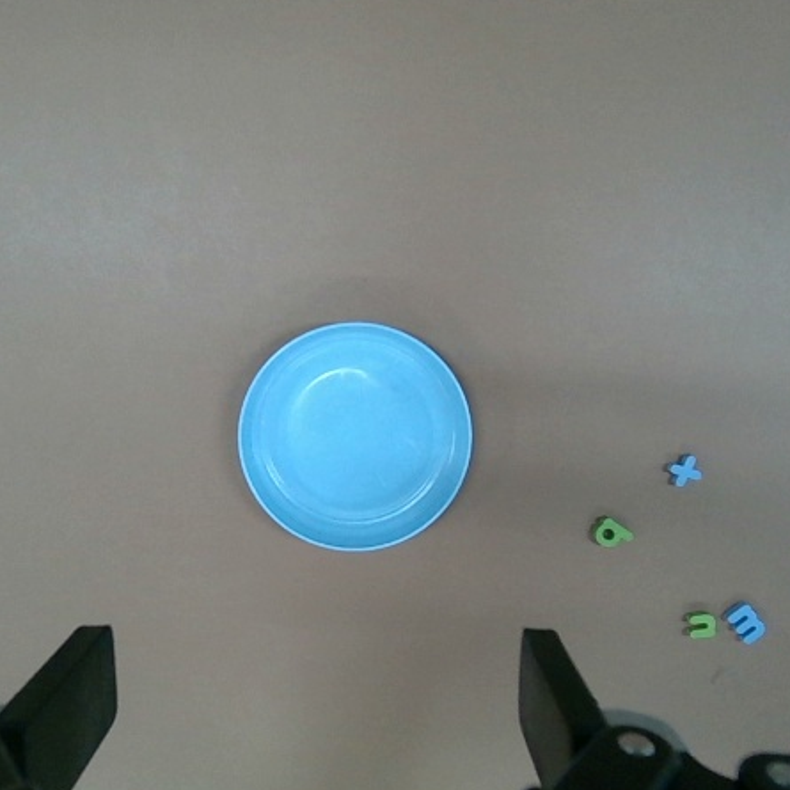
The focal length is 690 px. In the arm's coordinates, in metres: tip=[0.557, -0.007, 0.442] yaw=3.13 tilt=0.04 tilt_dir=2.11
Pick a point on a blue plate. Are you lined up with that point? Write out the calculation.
Blue plate: pixel (357, 432)
Spot straight below the gripper: (338, 417)
Error right in the picture: about 0.017 m
Error up in the picture: about -0.014 m
Picture right, in the arm's axes = (cos(yaw), sin(yaw)) = (cos(3.13), sin(3.13)) = (-1.000, 0.012)
Picture up, in the arm's axes = (-sin(yaw), cos(yaw)) = (-0.012, -1.000)
Move = error right * picture right + error up * picture up = 0.017 * (-1.000, 0.012) + (-0.014) * (-0.012, -1.000) = (-0.017, 0.014) m
New position = tip + move = (0.557, -0.007) + (-0.017, 0.014) = (0.540, 0.007) m
Distance to move = sqrt((-0.017)^2 + 0.014^2) = 0.022 m
Lined up (within 0.02 m)? 0.022 >= 0.02, so no
